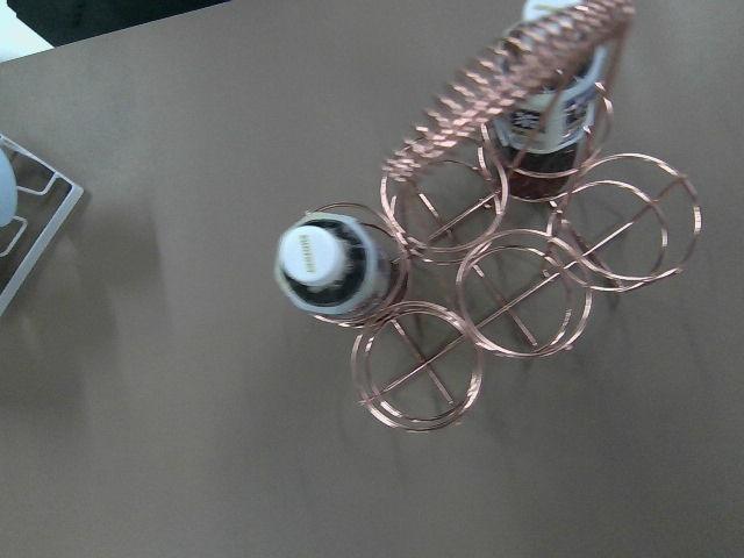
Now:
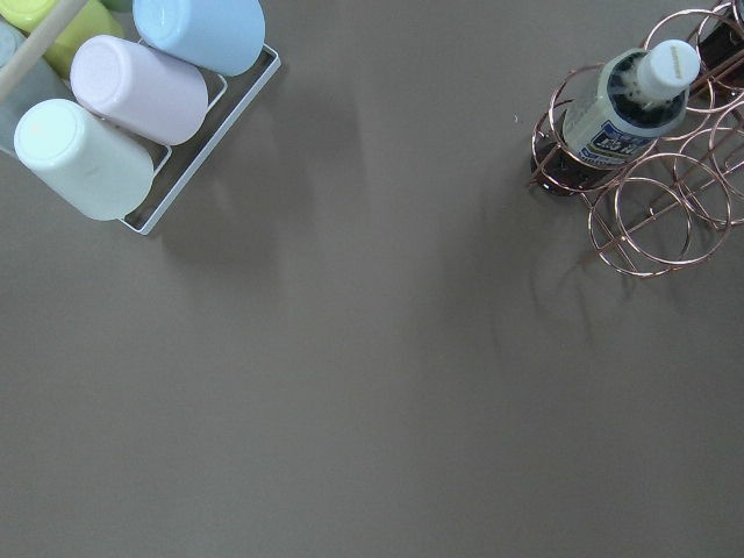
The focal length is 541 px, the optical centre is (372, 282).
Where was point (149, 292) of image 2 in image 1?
out of view
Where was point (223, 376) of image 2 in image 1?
out of view
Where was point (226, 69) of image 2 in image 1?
out of view
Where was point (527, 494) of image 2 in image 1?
out of view
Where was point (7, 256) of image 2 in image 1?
out of view
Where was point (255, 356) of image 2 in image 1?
out of view
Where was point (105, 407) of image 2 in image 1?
out of view
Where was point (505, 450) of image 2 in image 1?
out of view
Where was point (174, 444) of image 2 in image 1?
out of view
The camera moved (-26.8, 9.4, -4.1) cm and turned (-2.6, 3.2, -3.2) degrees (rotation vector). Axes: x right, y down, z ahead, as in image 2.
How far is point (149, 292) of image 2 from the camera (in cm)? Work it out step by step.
Match in image 1: out of view, so can't triangulate
Estimated depth ≈ 53.0 cm
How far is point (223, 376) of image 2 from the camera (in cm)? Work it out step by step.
Match in image 1: out of view, so can't triangulate
Estimated depth ≈ 51.6 cm
